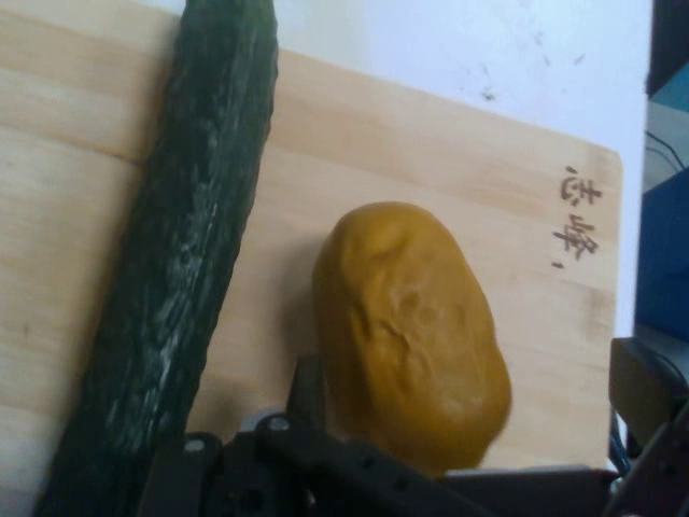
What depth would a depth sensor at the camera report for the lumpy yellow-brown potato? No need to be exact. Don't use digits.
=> Twenty centimetres.
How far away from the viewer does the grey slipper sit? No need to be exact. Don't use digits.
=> Not in view.
